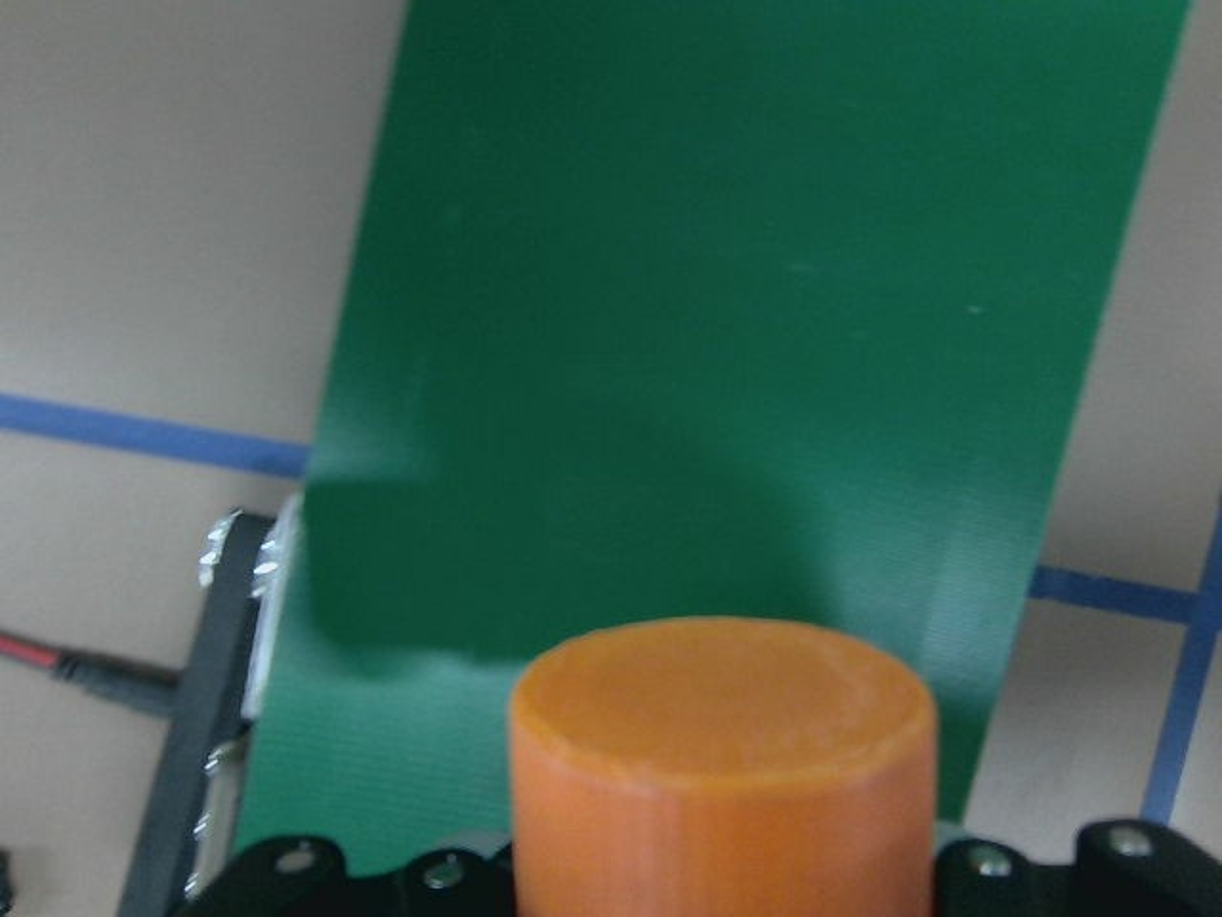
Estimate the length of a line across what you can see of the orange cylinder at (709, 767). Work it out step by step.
Actual span ≈ 5.3 cm
Edge pixels: (512, 767), (934, 767)
Span in pixels = 934 - 512 = 422 px
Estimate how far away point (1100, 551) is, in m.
0.26
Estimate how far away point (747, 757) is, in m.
0.10
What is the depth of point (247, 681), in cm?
20.7
